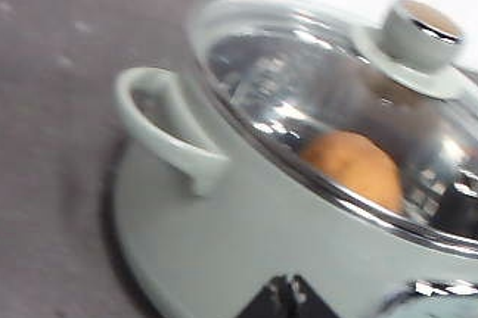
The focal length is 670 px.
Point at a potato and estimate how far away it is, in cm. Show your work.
Position in the image: (353, 167)
Edge pixels: (316, 139), (402, 190)
Apparent span = sqrt((402 - 316)**2 + (190 - 139)**2) = 100 px
Physical span ~ 5.9 cm
Distance = focal length * physical span / apparent span = 670 * 5.9 / 100 = 39.5 cm
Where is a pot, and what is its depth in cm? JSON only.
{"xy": [232, 236], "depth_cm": 30.4}
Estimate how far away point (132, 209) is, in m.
0.36
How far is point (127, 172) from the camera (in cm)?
36.9
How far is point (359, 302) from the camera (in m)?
0.30
